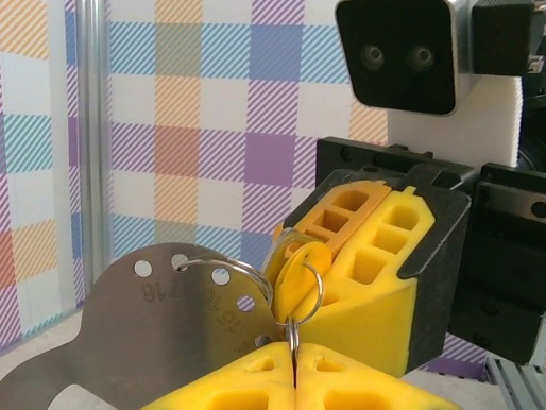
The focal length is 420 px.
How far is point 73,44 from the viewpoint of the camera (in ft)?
2.460

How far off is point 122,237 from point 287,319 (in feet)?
2.581

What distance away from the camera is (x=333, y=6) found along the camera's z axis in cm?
65.6

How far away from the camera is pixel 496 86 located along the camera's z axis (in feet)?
0.457

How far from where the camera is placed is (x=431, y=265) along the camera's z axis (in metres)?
0.115

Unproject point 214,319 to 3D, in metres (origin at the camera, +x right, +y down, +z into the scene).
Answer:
(-0.015, 0.030, 0.110)

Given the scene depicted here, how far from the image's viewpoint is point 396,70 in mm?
140

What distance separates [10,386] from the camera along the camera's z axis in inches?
5.01

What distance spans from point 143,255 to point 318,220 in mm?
57

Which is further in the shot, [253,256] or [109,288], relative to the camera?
[253,256]

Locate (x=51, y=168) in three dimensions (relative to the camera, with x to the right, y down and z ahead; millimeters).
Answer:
(-380, -63, 731)

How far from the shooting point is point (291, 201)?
2.394 feet

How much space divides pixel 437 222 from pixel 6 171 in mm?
693

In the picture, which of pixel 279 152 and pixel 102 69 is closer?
pixel 279 152

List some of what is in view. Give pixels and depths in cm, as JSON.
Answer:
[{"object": "yellow-headed key", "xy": [299, 282], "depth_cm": 11.0}]

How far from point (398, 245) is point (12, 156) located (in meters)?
0.692

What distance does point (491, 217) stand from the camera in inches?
5.92

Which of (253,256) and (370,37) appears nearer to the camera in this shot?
(370,37)
